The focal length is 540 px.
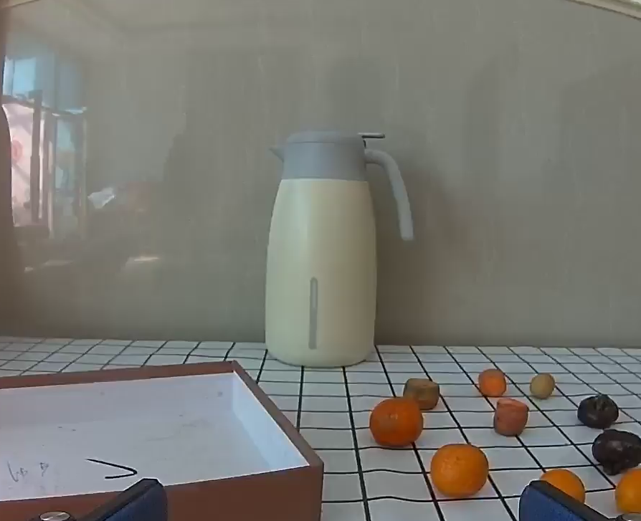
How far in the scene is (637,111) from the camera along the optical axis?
71.9 cm

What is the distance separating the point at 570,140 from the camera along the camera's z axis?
725 millimetres

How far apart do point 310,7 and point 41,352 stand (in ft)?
1.967

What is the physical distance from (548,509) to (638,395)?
52.0cm

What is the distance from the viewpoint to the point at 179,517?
0.823 ft

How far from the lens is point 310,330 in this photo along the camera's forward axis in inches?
23.70

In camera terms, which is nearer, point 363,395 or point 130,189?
point 363,395

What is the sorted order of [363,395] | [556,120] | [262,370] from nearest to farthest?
[363,395] < [262,370] < [556,120]

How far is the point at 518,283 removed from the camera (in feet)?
2.434

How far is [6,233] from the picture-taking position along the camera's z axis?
74.0 cm

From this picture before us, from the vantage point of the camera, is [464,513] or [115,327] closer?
[464,513]

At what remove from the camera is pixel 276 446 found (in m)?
0.348

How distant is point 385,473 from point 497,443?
0.113 m

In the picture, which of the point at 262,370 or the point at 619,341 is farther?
the point at 619,341

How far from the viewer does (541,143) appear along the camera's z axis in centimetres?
72.7

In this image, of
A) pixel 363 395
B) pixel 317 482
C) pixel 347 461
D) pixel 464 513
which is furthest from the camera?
pixel 363 395

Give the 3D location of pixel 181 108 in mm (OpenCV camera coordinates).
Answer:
(-197, -221, 728)

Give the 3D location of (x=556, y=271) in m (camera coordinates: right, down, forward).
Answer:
(0.347, 0.007, 0.741)

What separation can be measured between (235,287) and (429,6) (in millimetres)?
495

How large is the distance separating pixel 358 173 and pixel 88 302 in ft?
1.438

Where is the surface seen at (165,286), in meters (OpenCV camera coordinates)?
(-0.220, 0.032, 0.745)

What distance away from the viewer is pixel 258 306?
29.37 inches

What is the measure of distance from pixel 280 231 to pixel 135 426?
0.286 m
